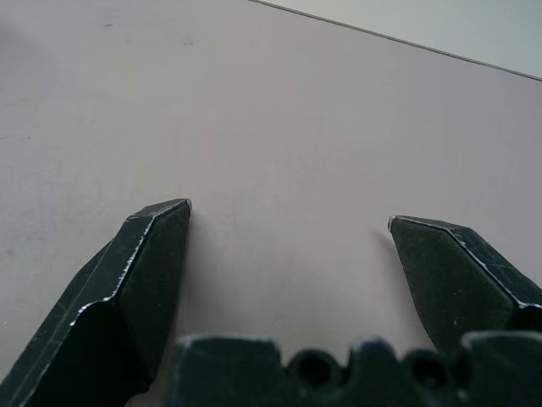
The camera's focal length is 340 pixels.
Is the camera more than 7 cm away from the surface at <219, 261>?
Answer:
Yes.
which is deeper the surface at <455, 295> or the surface at <198, 41>
Answer:
The surface at <198, 41>.
Say which is nearer to the lens: the surface at <257, 240> or the surface at <98, 266>.
Answer:
The surface at <98, 266>.
